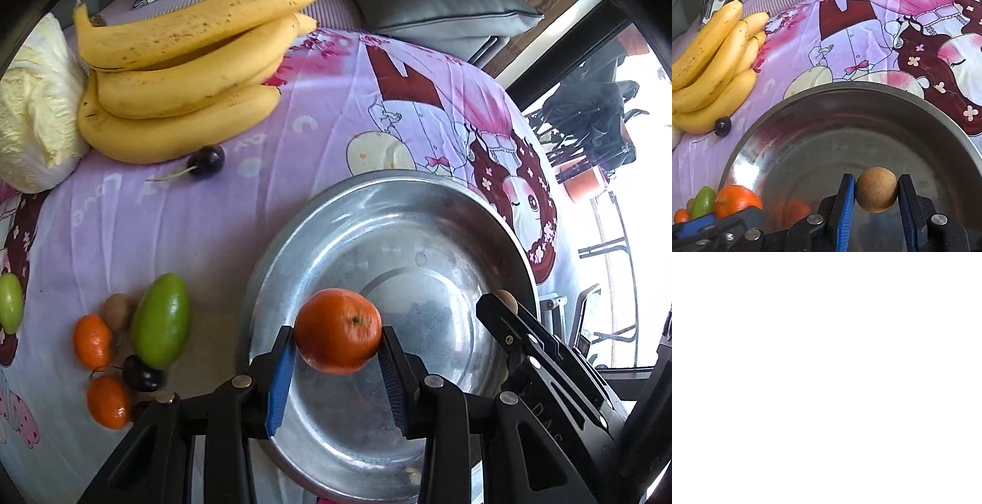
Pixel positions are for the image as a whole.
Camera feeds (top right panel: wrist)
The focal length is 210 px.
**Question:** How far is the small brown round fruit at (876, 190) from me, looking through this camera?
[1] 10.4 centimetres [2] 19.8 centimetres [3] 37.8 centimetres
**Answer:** 1

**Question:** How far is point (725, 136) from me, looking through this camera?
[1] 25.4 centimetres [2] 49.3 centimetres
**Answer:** 1

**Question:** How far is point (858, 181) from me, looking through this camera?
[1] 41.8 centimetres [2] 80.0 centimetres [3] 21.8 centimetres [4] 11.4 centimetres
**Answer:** 4

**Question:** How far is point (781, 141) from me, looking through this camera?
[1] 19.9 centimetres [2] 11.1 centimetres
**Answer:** 1

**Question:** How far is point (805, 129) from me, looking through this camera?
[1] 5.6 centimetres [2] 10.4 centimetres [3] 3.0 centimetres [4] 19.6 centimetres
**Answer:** 4

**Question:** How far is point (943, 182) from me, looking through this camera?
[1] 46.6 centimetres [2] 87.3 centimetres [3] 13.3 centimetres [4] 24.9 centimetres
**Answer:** 3

